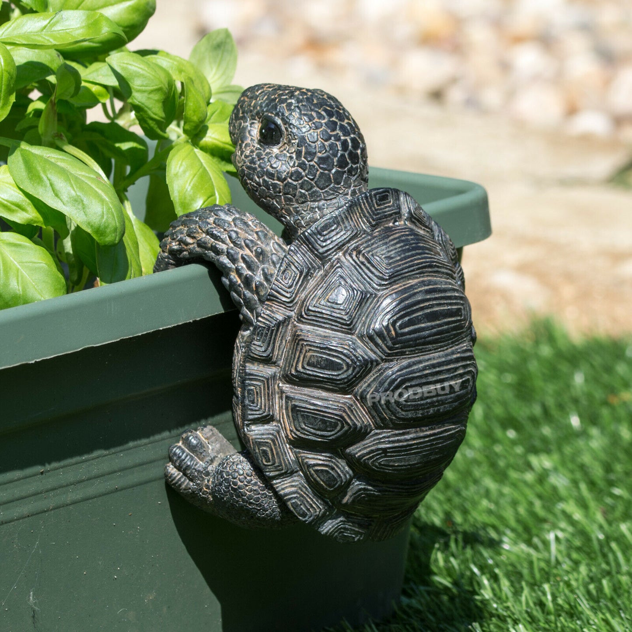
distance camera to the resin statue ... 56.8 centimetres
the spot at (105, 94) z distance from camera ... 66.4 centimetres
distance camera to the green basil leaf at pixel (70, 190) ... 57.4 centimetres
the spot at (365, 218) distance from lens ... 58.6 centimetres
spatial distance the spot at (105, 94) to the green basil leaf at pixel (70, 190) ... 10.6 centimetres
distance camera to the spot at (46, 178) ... 57.7 centimetres
